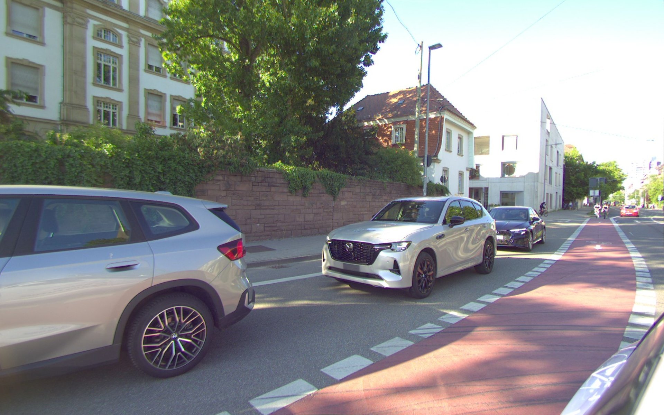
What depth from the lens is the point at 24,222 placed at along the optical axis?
2562mm

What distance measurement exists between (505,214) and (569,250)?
2.56m

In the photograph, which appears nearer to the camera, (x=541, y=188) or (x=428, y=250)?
(x=428, y=250)

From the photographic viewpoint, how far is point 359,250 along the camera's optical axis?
225 inches

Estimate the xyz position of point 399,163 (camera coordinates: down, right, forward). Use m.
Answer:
(-2.22, 4.20, 19.88)

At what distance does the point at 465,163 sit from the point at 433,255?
90.3 feet

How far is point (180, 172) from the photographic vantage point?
952cm

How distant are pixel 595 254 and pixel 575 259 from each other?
1.57 m

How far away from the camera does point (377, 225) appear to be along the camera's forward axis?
5.97m

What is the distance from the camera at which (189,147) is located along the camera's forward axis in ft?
34.4

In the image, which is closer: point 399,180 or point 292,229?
point 292,229

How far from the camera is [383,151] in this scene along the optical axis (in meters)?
20.5

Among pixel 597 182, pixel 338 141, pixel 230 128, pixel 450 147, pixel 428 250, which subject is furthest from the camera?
pixel 597 182

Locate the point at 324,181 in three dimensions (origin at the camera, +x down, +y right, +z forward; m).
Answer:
(-0.86, -0.14, 14.01)

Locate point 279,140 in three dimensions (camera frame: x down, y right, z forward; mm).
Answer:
(-2750, -2193, 15532)

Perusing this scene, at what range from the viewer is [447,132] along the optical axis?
27679 millimetres

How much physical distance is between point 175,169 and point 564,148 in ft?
229

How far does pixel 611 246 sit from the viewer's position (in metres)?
11.7

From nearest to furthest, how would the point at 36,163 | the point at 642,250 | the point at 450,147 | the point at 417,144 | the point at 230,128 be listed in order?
1. the point at 36,163
2. the point at 642,250
3. the point at 230,128
4. the point at 417,144
5. the point at 450,147

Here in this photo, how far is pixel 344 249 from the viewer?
5.87 meters

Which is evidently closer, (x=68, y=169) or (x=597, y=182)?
(x=68, y=169)

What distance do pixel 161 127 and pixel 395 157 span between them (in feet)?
71.2

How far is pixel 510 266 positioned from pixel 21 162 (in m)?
11.5
